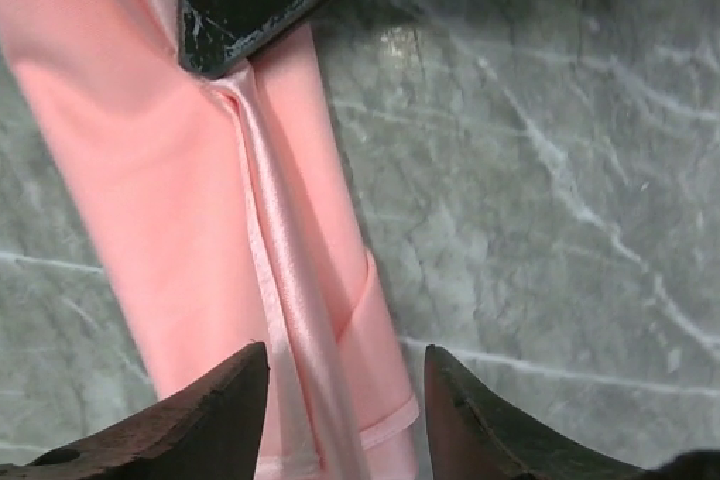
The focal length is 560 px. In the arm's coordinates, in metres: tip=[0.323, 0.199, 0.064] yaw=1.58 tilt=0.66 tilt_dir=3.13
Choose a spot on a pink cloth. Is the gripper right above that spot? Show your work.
Pink cloth: pixel (208, 191)
Going straight down, the gripper lands at: (346, 320)
Error right in the picture ≈ -0.045 m
Error up in the picture ≈ 0.042 m
Picture right, in the arm's axes = (cos(yaw), sin(yaw)) = (cos(1.58), sin(1.58)) = (-0.009, 1.000)
Picture up, in the arm's axes = (-sin(yaw), cos(yaw)) = (-1.000, -0.009)
Move = error right × picture right + error up × picture up = -0.045 × (-0.009, 1.000) + 0.042 × (-1.000, -0.009) = (-0.042, -0.045) m
Goal = tip + move = (0.323, 0.199) + (-0.042, -0.045) = (0.281, 0.154) m
Length of the move = √((-0.042)² + (-0.045)²) = 0.062 m
Lined up (within 0.02 m)? 0.062 ≥ 0.02, so no
